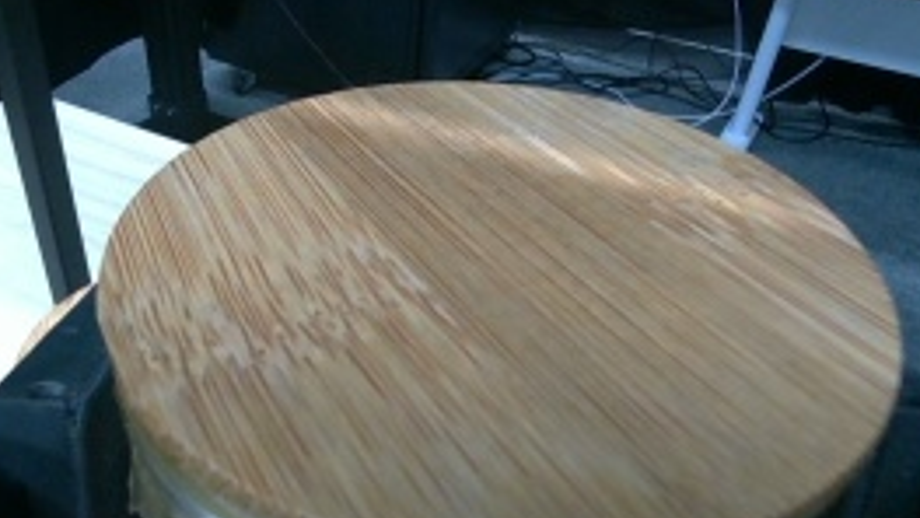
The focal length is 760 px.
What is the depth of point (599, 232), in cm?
8.0
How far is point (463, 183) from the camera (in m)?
0.087
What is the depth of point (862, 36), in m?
1.562
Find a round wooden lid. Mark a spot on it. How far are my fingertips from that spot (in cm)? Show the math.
Where the fingertips would meet: pixel (429, 302), depth ≈ 11.2 cm
Round wooden lid: pixel (501, 334), depth ≈ 6.8 cm
Ahead = object depth - fingertip depth = 6.8 - 11.2 = -4.4 cm
Right of the fingertips ≈ 0.3 cm
Down from the fingertips ≈ 0.0 cm
Straight-line distance = √(ahead² + right² + down²) = √((-4.4)² + 0.3² + 0.0²) = 4.4 cm
